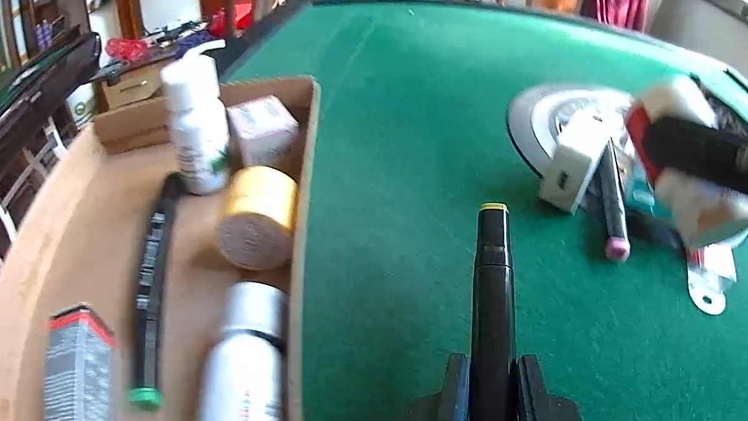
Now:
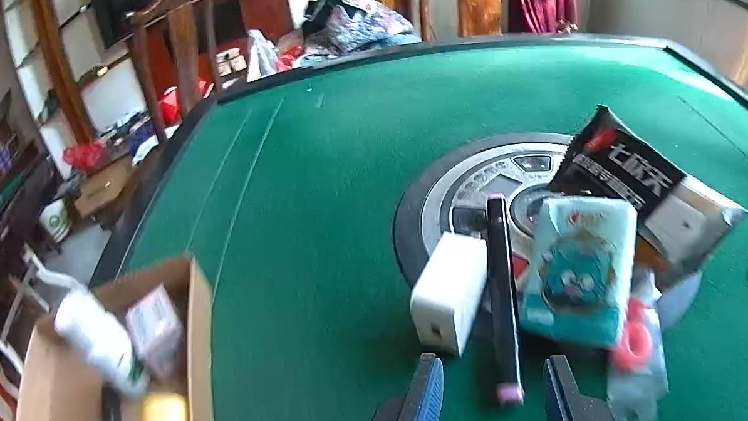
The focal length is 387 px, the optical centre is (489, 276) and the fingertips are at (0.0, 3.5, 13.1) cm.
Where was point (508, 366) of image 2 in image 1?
[617, 225]
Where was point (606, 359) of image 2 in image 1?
[686, 254]
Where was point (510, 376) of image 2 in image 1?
[619, 233]
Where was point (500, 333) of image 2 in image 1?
[610, 200]
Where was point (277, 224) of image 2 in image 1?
[390, 93]
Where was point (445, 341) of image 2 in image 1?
[568, 192]
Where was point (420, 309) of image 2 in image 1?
[558, 155]
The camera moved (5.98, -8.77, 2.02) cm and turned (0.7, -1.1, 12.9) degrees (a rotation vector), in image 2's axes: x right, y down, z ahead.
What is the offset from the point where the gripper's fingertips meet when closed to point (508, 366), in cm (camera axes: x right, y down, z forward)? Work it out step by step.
In image 1: (617, 225)
Lens distortion: small
Without the rotation = (617, 225) rotated by (-0.7, 1.1, -12.9) degrees = (611, 201)
Disparity in y = 201 − 366 = -165 px
Pixels from centre = 201 − 276 = -75 px
Depth = (focal length × move down − pixels from centre × move ahead) / disparity = (387 × (-8.77) − (-75) × 2.02) / (-165) = (-3393.99 − (-151.5)) / (-165) = -3242.49 / (-165) = 19.7 cm
Right of the camera = (x − centre x) × depth / focal length = (508 − 489) × 19.7 / 387 = 1.0 cm
Down from the camera = (y − centre y) × depth / focal length = (366 − 276) × 19.7 / 387 = 4.6 cm
Offset = (right, down, depth) − fingertips = (1.0, 4.6, 19.7) − (0.0, 3.5, 13.1) = (1.0, 1.1, 6.6) cm
Is that point where the fingertips would close? no
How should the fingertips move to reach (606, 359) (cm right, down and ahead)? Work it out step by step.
In image 1: (686, 254)
Lens distortion: too large to triangulate
Estimated depth ≈ 20.5 cm
Right of the camera ≈ 6.5 cm
Down from the camera ≈ 4.7 cm
Offset = (right, down, depth) − fingertips = (6.5, 4.7, 20.5) − (0.0, 3.5, 13.1) = (6.5, 1.2, 7.4) cm
Is that point where the fingertips would close? no
